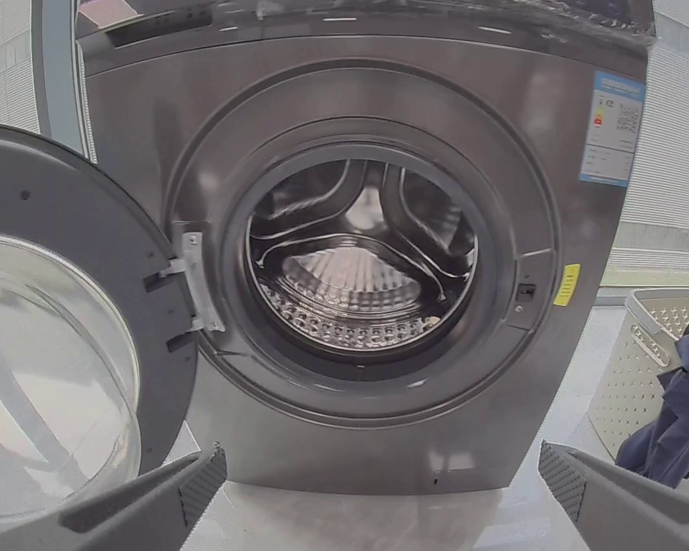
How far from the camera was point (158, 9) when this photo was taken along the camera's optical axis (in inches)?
9.26

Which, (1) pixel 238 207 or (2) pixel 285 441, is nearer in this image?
(1) pixel 238 207

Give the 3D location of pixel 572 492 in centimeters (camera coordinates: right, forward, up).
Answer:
(6.5, 7.2, -6.3)

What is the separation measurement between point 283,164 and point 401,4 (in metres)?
0.176

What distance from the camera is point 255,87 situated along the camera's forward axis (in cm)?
28.0

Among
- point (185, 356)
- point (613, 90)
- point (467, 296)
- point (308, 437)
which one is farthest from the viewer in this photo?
point (308, 437)

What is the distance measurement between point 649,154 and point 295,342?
1.441 meters

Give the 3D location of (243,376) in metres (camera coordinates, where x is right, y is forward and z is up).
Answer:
(-0.144, 0.453, -0.141)

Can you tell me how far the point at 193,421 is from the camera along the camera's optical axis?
50.5cm

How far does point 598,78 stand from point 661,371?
0.542 metres

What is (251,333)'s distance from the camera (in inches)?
16.19

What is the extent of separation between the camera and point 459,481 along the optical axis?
0.526m

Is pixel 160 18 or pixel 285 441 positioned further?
pixel 285 441

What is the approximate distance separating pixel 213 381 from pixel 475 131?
0.454 meters

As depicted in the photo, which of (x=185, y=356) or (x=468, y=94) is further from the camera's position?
(x=185, y=356)

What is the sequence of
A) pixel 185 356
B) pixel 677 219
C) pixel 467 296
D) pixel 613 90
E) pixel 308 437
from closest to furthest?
pixel 613 90 < pixel 185 356 < pixel 467 296 < pixel 308 437 < pixel 677 219

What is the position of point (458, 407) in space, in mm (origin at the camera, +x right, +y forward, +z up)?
(157, 430, -186)

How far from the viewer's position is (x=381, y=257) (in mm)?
666

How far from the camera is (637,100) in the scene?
0.234 m

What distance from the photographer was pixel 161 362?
34.1cm

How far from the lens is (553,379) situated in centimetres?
40.0

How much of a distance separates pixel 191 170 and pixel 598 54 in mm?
416

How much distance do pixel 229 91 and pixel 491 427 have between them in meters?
0.548
